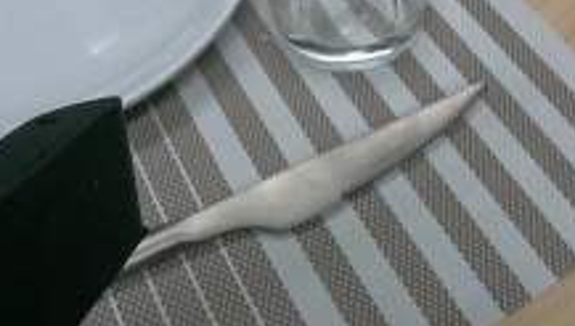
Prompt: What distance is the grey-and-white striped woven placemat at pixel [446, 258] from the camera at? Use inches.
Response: 7.6 in.

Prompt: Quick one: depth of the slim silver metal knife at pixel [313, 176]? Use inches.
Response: 8.2 in.

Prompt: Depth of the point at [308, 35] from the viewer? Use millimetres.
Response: 215 mm.

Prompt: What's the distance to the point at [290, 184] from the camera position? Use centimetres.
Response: 20.7 cm.

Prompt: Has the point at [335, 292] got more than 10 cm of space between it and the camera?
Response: Yes.

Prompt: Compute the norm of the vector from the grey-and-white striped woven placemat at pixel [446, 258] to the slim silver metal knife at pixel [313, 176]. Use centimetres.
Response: 5.5 cm.

